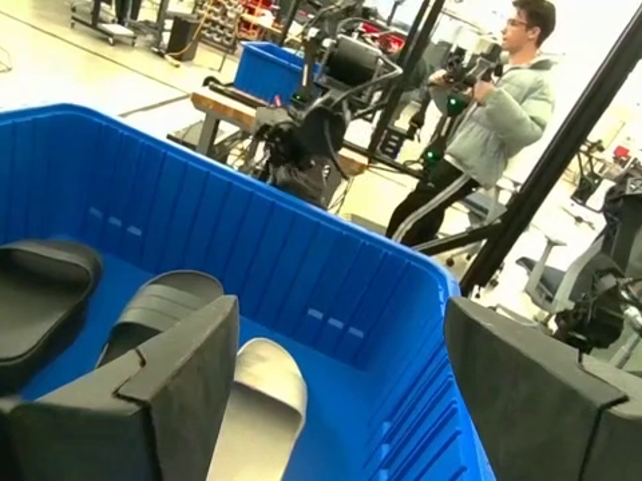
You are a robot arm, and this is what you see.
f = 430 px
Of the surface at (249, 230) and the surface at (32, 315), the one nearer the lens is the surface at (32, 315).
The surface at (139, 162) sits 22.6in from the camera.
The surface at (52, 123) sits 20.9in from the camera.
